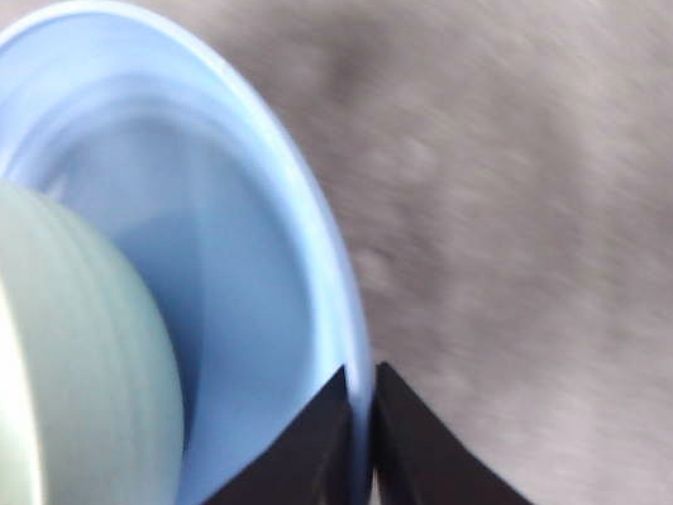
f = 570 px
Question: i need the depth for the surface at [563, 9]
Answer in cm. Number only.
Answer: 18.5

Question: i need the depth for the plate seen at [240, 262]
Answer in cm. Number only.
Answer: 14.2

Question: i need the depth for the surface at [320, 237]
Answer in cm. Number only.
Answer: 10.3

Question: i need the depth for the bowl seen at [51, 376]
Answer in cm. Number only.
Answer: 10.4

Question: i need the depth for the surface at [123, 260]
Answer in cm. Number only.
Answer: 14.6

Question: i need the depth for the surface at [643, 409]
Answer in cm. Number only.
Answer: 16.0

